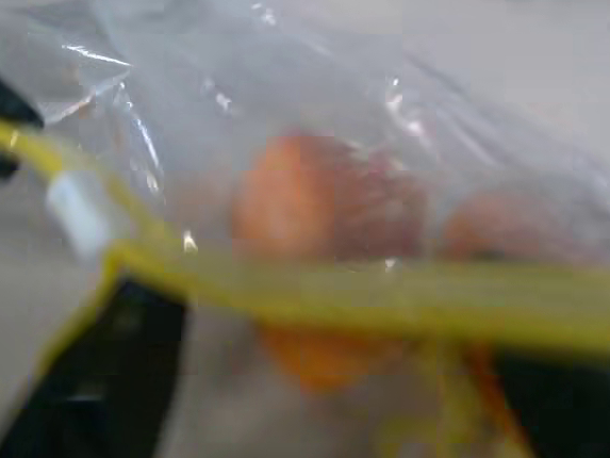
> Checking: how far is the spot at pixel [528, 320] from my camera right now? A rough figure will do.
About 7 centimeters.
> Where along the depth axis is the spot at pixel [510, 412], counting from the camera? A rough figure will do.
Its depth is about 8 centimeters.
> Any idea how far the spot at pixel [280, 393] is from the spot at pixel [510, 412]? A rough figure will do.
Roughly 5 centimeters.
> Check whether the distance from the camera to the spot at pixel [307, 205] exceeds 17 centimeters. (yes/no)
no
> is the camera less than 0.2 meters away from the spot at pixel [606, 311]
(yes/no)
yes
